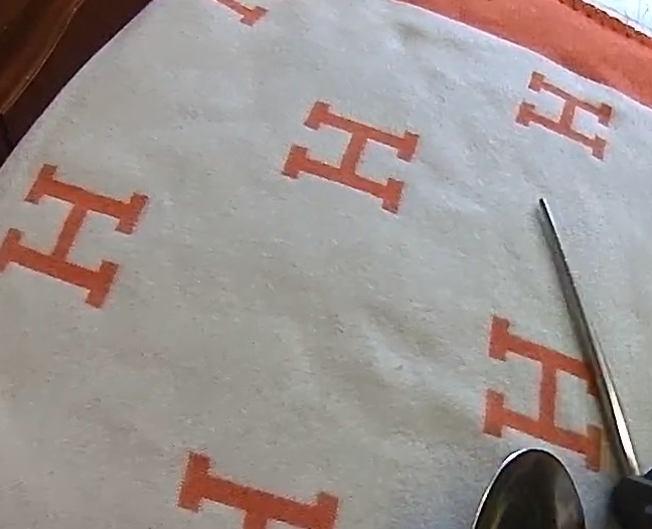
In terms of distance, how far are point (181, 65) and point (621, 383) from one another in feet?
0.679

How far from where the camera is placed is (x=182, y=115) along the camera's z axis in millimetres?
225

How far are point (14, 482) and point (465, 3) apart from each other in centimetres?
28.9

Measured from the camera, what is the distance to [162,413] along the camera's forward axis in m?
0.167

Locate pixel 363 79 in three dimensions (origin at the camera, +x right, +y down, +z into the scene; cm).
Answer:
(1.3, -7.7, 25.2)

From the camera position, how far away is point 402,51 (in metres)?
0.267

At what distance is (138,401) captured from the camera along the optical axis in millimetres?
168

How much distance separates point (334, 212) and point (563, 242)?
0.088m

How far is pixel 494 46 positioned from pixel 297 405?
0.669ft

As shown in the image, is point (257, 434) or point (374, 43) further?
point (374, 43)

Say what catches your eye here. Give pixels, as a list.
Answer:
- round steel ladle-like spoon (533,518)

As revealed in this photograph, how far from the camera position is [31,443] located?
15.6 centimetres

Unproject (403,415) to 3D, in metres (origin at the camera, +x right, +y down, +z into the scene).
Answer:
(0.023, 0.044, 0.177)

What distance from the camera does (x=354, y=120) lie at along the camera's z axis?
23.8 cm

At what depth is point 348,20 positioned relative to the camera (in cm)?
27.3

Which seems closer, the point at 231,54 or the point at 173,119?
the point at 173,119

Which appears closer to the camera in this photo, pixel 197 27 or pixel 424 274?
pixel 424 274

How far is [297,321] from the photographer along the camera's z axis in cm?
18.9
